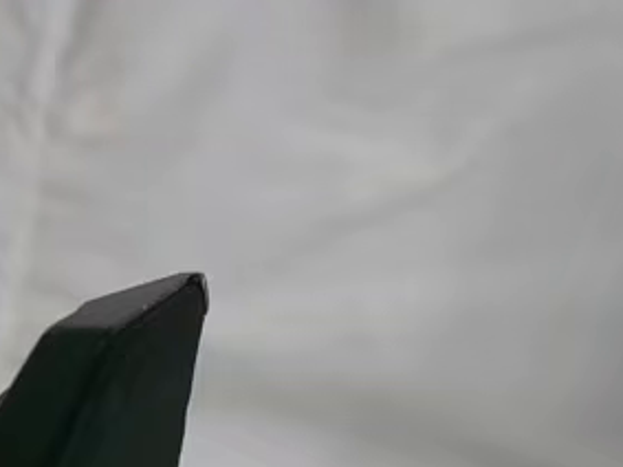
Quick one: depth of point 188,60?
26.7 cm.
depth from camera for point 95,258
25.6 cm.
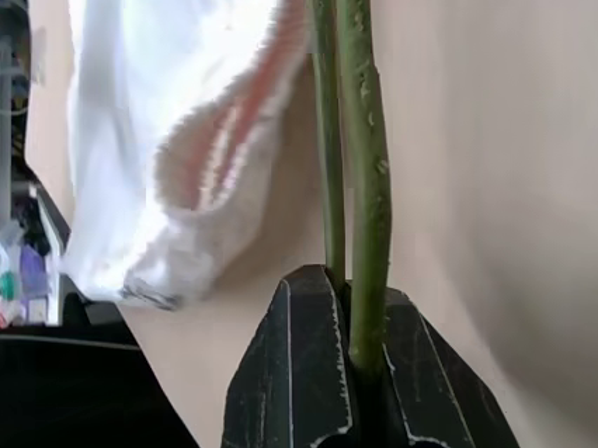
Quick one: depth of point 556,357?
9.4 cm.
depth from camera for point 549,221
9.5 cm.
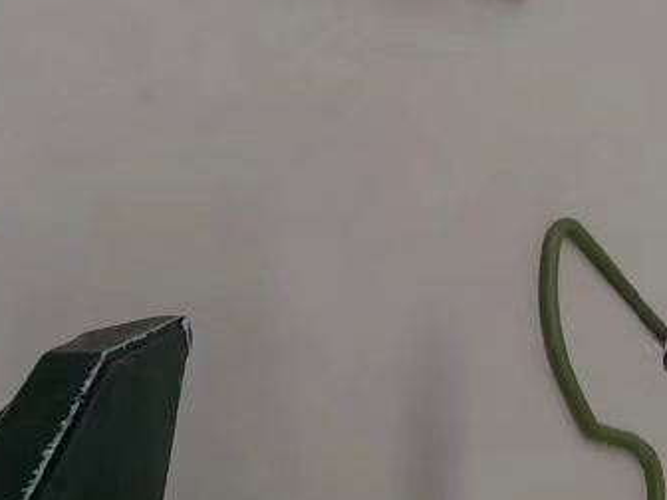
Quick one: depth of point 141,385?
8.4 cm.
depth from camera for point 175,197
16.0 cm.
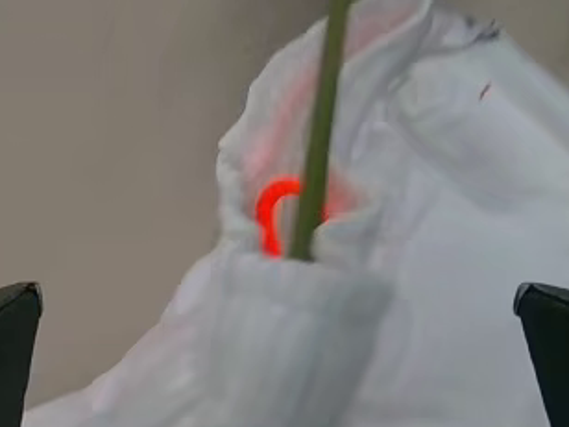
Quick one: depth of point 545,353?
9.9 cm.
depth from camera for point 529,169
29.6 cm.
